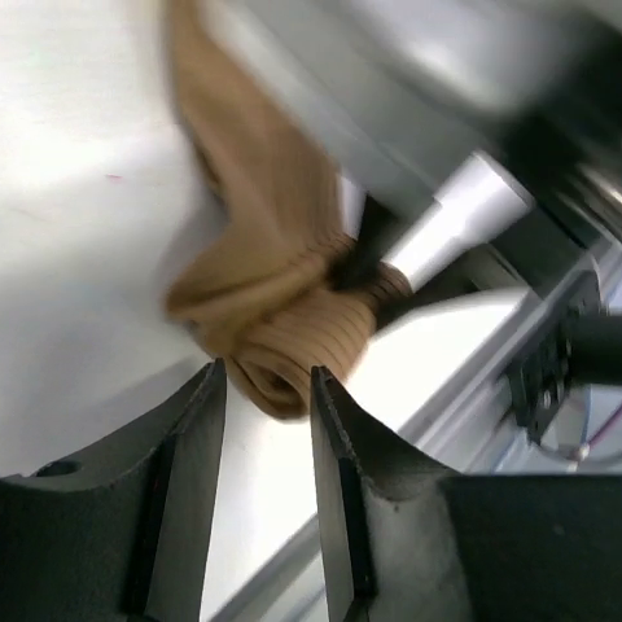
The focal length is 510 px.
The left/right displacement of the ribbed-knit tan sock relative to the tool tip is 5 mm left.
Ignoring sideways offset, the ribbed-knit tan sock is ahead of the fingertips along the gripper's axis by 37 mm.
